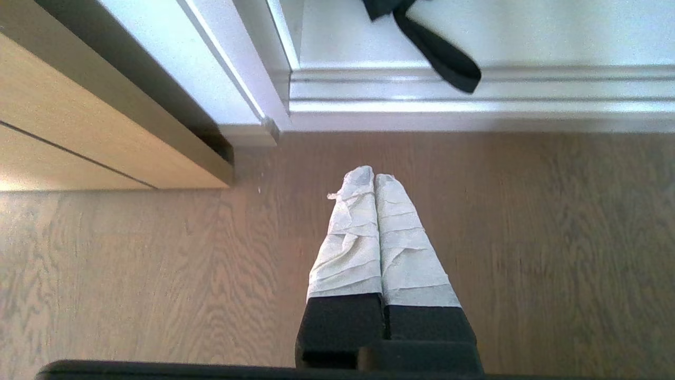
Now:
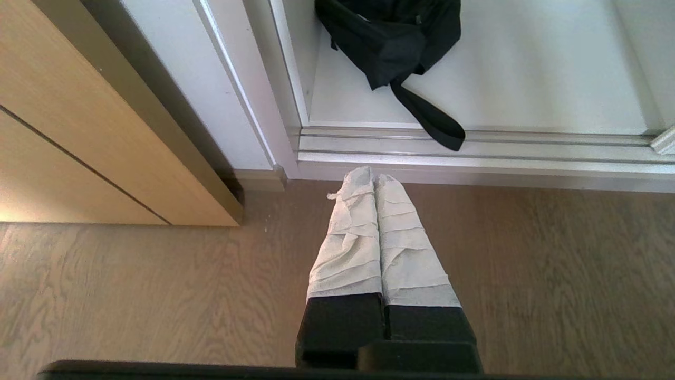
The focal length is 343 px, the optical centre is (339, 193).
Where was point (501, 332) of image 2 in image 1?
[511, 290]
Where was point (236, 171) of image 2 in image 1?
[221, 127]
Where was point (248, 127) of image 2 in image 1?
[226, 78]
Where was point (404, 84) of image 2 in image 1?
[409, 13]
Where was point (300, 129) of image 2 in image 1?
[290, 73]
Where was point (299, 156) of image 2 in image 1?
[290, 106]
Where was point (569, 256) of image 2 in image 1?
[589, 208]
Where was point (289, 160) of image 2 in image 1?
[279, 112]
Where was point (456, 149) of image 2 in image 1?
[471, 91]
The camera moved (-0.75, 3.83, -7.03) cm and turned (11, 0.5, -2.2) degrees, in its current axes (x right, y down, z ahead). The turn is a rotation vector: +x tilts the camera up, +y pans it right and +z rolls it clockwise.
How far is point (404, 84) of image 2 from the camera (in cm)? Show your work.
Match in image 1: (409, 13)
Lens distortion: small
With the camera's turn undone = (409, 13) rotated by (-11, -0.5, 2.2) degrees = (406, 93)
Parallax in y = 93 - 84 = 9 px, too small to triangulate
Estimated depth ~ 79.0 cm
